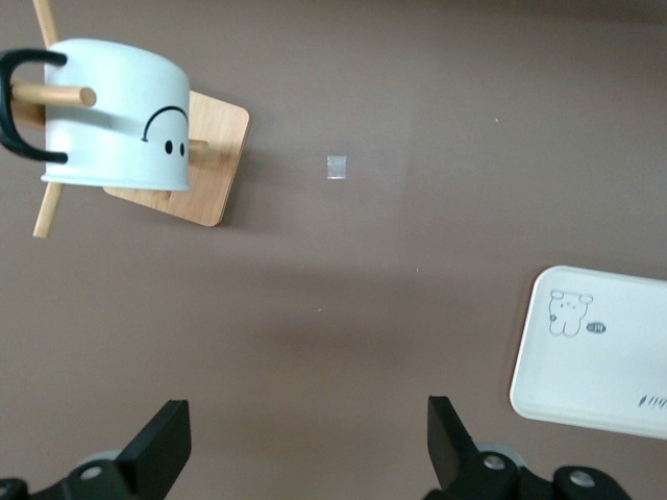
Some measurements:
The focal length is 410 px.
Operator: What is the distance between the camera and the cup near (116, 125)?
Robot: The cup near (116, 125) sits about 9.8 in away.
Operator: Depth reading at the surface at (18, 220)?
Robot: That's 21.5 in.
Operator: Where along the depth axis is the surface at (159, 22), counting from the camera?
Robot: I'd say 20.1 in.
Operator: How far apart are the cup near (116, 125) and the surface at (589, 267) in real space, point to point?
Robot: About 22.6 in, straight-line.
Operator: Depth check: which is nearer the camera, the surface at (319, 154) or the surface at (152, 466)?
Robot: The surface at (152, 466) is nearer the lens.
